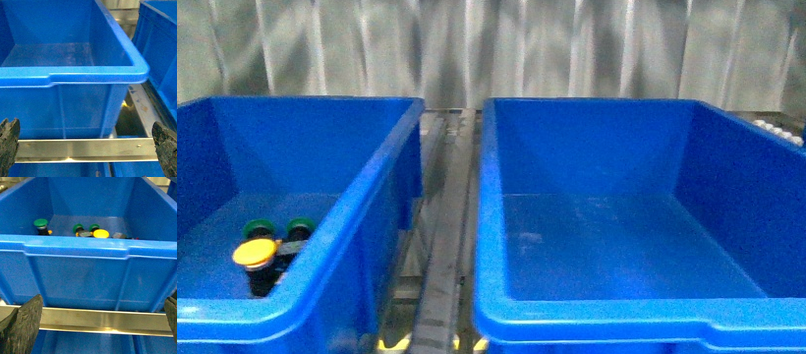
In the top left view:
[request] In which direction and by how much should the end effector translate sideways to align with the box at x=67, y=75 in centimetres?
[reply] left: 1.6
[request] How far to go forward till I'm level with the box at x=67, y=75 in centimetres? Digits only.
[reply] 7.1
